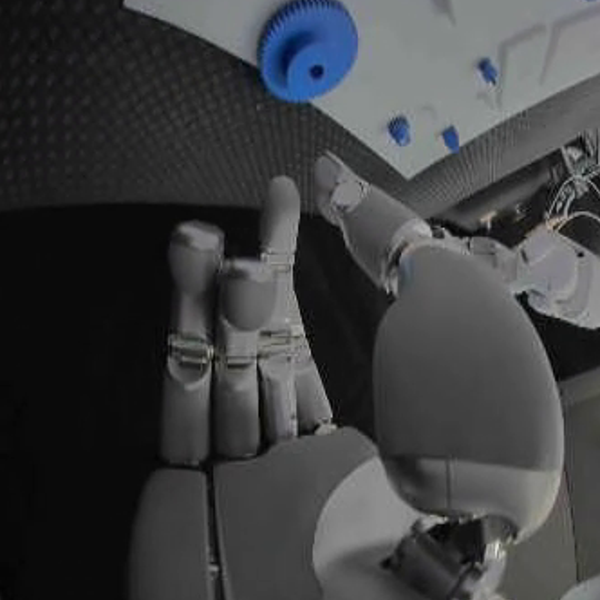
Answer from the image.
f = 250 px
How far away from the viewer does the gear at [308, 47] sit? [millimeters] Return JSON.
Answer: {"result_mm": 100}
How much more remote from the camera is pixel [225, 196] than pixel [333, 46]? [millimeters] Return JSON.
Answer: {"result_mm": 139}
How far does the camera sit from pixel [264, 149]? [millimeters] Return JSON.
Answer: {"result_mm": 204}
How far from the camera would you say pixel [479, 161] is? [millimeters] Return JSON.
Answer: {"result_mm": 367}
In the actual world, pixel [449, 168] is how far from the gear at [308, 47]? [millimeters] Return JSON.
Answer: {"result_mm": 391}
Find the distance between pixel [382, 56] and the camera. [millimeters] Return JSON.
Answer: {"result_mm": 134}
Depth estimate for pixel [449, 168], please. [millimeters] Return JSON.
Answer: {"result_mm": 367}
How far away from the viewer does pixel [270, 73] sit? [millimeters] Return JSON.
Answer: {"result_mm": 118}
